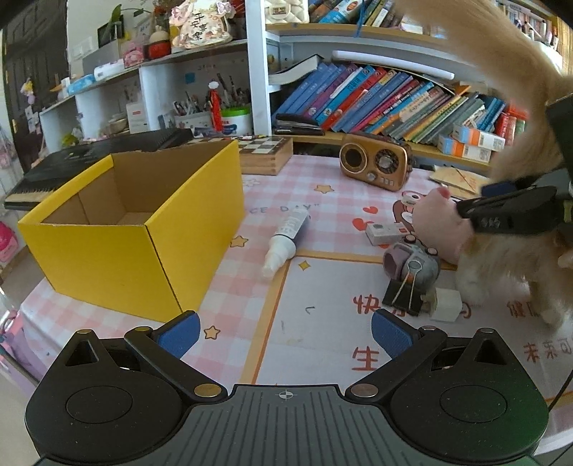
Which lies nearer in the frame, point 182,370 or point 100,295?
point 182,370

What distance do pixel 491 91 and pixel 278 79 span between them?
63.0 cm

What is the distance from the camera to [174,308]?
22.4cm

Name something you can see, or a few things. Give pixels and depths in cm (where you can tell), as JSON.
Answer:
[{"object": "pink plush toy", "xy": [436, 222], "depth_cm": 29.9}, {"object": "black binder clip", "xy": [402, 297], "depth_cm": 24.9}, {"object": "fluffy ginger cat", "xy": [501, 265]}, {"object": "yellow box", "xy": [143, 229], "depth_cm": 16.9}, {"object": "white-capped tube", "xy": [286, 238], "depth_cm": 30.1}, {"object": "small white box", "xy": [385, 232], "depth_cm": 33.4}]

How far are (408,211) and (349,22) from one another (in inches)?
20.10

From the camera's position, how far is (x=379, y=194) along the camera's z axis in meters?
0.454

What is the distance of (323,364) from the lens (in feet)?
0.691

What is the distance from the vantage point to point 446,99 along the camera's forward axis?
525mm

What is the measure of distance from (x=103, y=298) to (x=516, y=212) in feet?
1.268

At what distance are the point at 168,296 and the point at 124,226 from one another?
0.074 meters

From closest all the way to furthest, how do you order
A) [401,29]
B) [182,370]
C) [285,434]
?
[285,434] → [182,370] → [401,29]

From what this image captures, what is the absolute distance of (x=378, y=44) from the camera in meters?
0.507

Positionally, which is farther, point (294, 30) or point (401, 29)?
point (294, 30)

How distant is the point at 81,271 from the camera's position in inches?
8.68

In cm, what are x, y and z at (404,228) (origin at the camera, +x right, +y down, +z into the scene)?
(15.9, -2.6, 34.2)

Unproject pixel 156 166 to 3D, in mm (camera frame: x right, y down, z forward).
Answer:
(-204, -125, 368)

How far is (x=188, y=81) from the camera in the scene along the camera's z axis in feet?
2.716

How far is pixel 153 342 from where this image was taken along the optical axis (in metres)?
0.083
